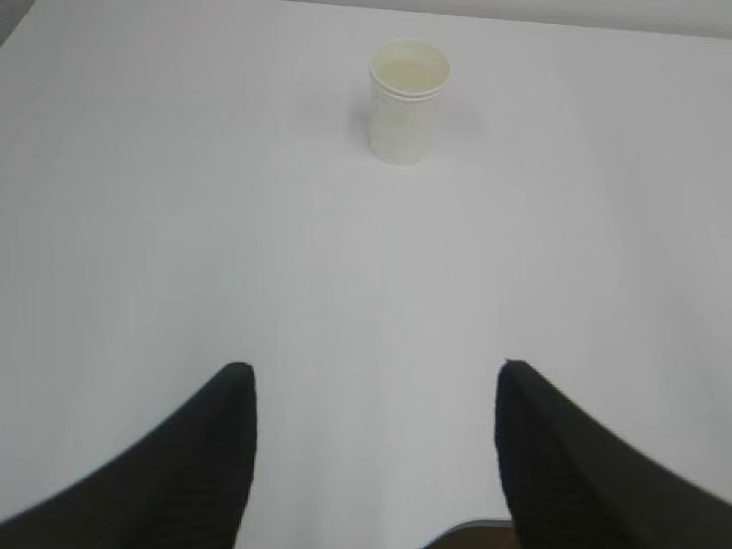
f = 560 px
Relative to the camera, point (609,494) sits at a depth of 7.6 centimetres.
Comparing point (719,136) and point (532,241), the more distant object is point (719,136).
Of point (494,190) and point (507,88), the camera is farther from point (507,88).
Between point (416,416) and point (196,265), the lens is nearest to point (416,416).
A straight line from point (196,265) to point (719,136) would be 52.7 centimetres long.
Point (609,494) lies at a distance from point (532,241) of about 41.6 centimetres.
